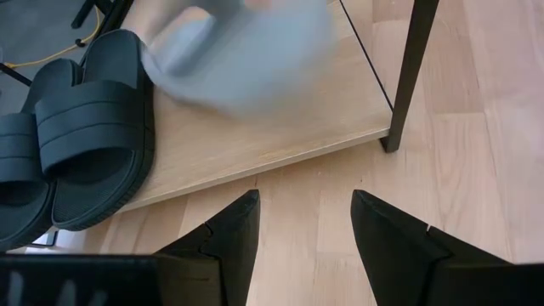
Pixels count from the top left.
fingers to the pebbled footbed at x=25, y=195 forward along the approach axis	0.131 m.
end effector tip to the black slide at x=93, y=118 distance	0.225 m.
the pebbled footbed at x=25, y=195 left-right offset from the jaws	Left 0.245 m.
